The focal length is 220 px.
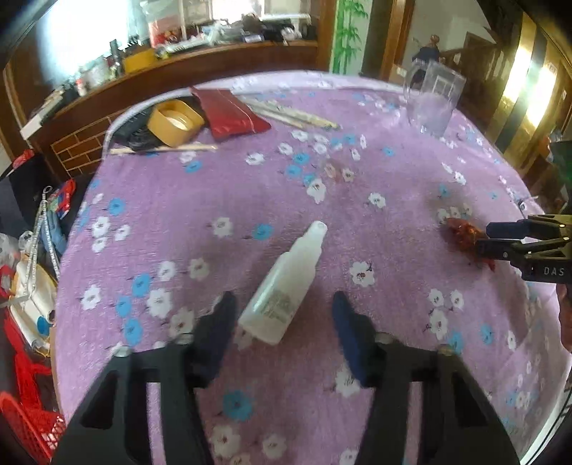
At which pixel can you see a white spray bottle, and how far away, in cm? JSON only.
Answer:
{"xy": [282, 286], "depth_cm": 13.6}

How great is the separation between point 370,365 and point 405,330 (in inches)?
4.08

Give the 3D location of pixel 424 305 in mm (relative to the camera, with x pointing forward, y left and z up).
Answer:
(156, -121, -58)

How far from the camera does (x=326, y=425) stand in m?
0.108

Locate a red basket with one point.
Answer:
(25, 422)

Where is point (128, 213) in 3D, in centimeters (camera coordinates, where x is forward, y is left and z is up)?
(19.6, 17.2, 2.8)

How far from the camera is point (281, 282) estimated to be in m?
0.138

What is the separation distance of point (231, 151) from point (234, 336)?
0.212m

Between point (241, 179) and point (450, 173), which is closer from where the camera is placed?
point (241, 179)

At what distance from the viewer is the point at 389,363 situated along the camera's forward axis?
0.203 feet

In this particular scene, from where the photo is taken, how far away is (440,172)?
0.852ft

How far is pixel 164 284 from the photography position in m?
0.159

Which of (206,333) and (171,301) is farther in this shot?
(171,301)

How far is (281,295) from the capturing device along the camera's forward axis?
0.434 ft

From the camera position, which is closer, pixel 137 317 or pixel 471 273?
pixel 137 317

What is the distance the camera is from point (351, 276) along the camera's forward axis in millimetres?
170

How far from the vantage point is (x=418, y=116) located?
13.00 inches

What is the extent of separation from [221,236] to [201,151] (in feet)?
0.461

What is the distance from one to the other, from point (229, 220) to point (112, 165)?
23.1 cm
